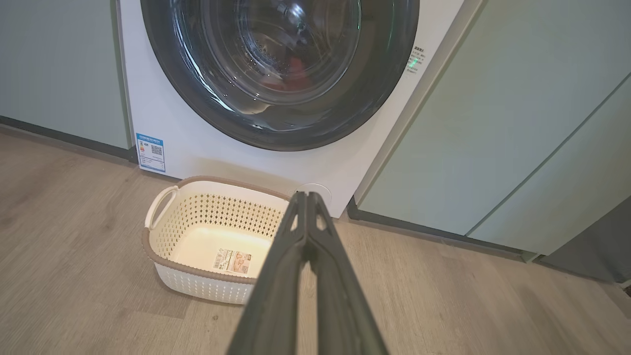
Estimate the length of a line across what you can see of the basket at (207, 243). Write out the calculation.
Actual span ≈ 24.6 cm
Edges: (194, 295), (224, 180)
Apparent span = √((224 - 194)² + (295 - 180)²) = 119 px
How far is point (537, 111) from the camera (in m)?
0.547
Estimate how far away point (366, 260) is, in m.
0.709
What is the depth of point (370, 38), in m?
0.448
